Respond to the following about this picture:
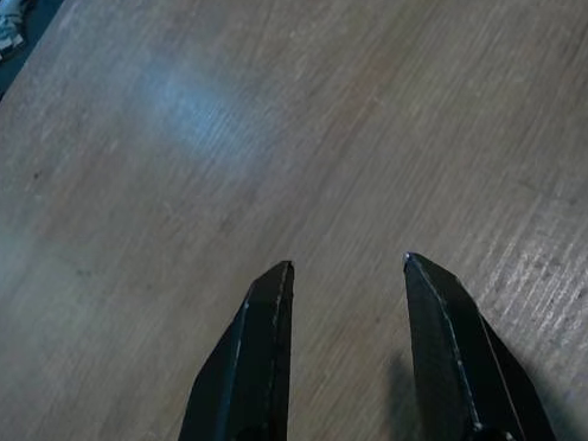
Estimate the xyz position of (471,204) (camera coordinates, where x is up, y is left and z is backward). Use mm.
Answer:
(6, -62, -168)

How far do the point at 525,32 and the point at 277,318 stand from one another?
16.0 centimetres

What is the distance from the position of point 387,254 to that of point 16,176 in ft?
1.008

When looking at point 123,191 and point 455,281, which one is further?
point 123,191

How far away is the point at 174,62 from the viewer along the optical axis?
1.006ft

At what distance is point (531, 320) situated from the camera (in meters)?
0.143

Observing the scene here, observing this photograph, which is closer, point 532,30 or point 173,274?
point 532,30

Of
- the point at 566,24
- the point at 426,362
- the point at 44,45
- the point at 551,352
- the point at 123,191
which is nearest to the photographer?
the point at 426,362

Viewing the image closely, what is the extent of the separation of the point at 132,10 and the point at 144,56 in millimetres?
58

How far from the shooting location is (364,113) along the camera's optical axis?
21.1 centimetres

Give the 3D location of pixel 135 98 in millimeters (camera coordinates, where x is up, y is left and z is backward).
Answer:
(79, 103, -316)

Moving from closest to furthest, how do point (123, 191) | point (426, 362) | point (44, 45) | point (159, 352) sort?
point (426, 362) < point (159, 352) < point (123, 191) < point (44, 45)

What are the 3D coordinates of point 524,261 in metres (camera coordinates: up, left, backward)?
(-0.013, -0.072, -0.150)

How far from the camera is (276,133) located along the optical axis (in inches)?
9.26

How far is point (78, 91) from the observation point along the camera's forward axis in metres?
0.360

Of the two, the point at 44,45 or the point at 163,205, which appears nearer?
the point at 163,205

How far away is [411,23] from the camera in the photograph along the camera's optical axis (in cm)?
21.4

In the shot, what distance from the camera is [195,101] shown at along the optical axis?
0.919 ft

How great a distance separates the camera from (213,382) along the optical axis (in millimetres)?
73

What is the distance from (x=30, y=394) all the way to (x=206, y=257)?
0.395 feet

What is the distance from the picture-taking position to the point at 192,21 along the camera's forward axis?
313mm

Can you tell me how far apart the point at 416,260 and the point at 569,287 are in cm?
6.7

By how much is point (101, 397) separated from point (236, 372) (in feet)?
0.613
